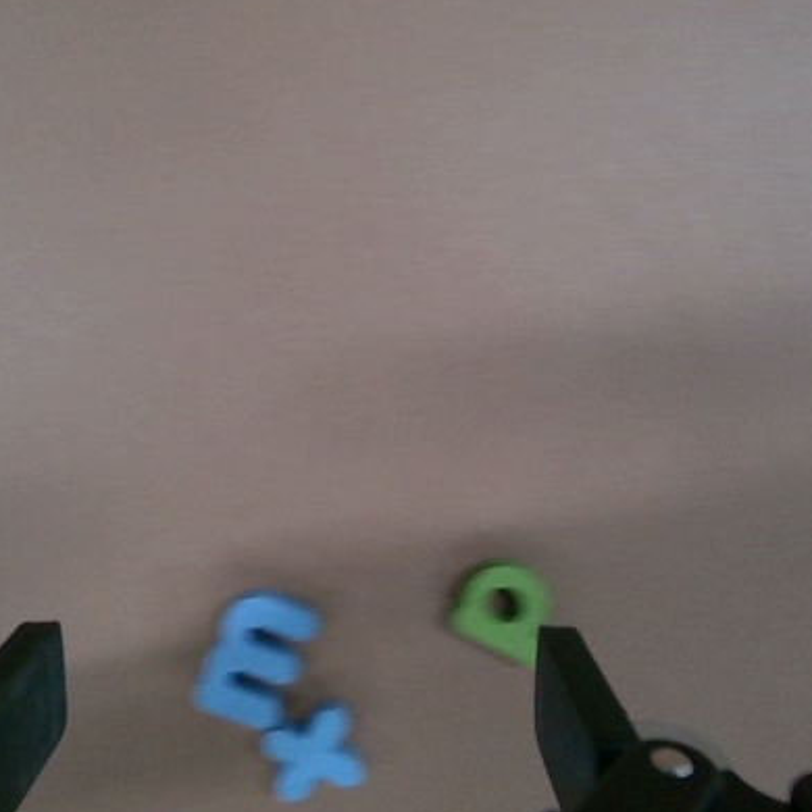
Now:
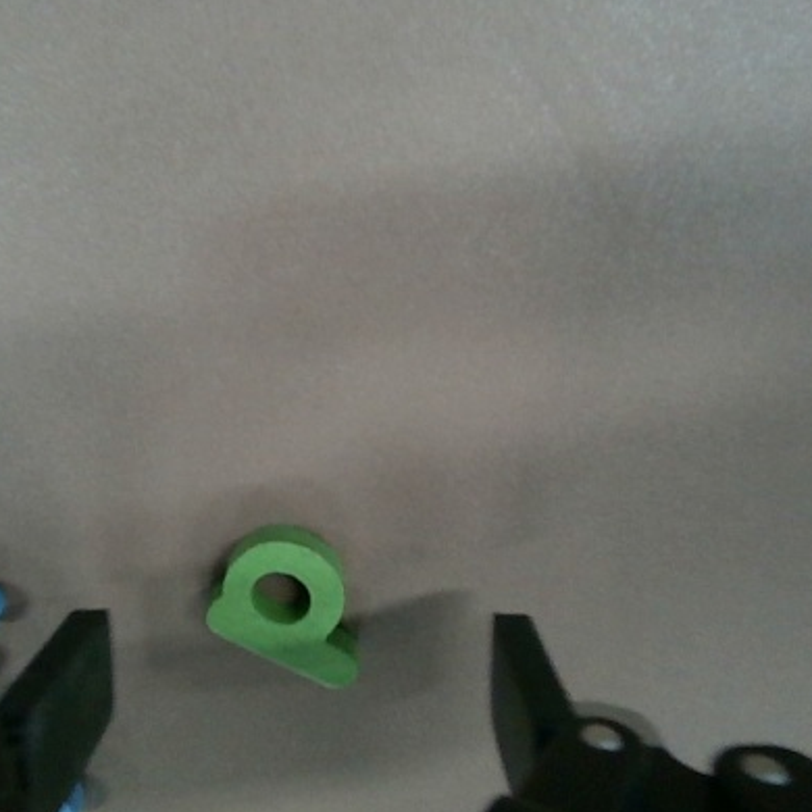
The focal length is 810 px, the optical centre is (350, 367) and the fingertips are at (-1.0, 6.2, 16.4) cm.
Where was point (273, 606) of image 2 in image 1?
[497, 611]
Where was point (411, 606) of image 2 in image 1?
[603, 613]
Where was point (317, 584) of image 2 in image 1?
[529, 595]
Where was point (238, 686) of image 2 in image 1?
[474, 669]
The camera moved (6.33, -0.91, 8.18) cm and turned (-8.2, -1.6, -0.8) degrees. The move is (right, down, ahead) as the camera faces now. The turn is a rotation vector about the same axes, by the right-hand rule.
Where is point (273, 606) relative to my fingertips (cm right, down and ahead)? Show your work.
Same point in image 1: (497, 611)
Lens distortion: small
With the camera's turn undone = (497, 611) rotated by (8.2, 1.6, 0.8) degrees = (513, 492)
Parallax in x = 513 − 273 = 240 px
Pixels from centre = 513 − 350 = 163 px
Depth = (focal length × move right − pixels from centre × move ahead) ÷ parallax = (810 × 6.33 − 163 × 8.18) ÷ 240 = (5127.3 − 1333.34) ÷ 240 = 3793.96 ÷ 240 = 15.8 cm
Right of the camera = (x − centre x) × depth ÷ focal length = (273 − 350) × 15.8 ÷ 810 = -1.5 cm
Down from the camera = (y − centre y) × depth ÷ focal length = (606 − 367) × 15.8 ÷ 810 = 4.7 cm
From the fingertips = (right, down, depth) − fingertips = (-1.5, 4.7, 15.8) − (-1.0, 6.2, 16.4) = (-0.5, -1.5, -0.6) cm
Would the fingertips close on that exact spot? maybe
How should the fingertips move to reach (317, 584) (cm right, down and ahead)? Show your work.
Same point in image 1: (529, 595)
Lens distortion: small
With the camera's turn undone = (529, 595) rotated by (8.2, 1.6, 0.8) degrees = (545, 478)
Parallax in x = 545 − 317 = 228 px
Pixels from centre = 545 − 350 = 195 px
Depth = (focal length × move right − pixels from centre × move ahead) ÷ parallax = (810 × 6.33 − 195 × 8.18) ÷ 228 = (5127.3 − 1595.1) ÷ 228 = 3532.2 ÷ 228 = 15.5 cm
Right of the camera = (x − centre x) × depth ÷ focal length = (317 − 350) × 15.5 ÷ 810 = -0.6 cm
Down from the camera = (y − centre y) × depth ÷ focal length = (584 − 367) × 15.5 ÷ 810 = 4.2 cm
From the fingertips = (right, down, depth) − fingertips = (-0.6, 4.2, 15.5) − (-1.0, 6.2, 16.4) = (0.4, -2.0, -0.9) cm
Would the fingertips close on that exact spot? no
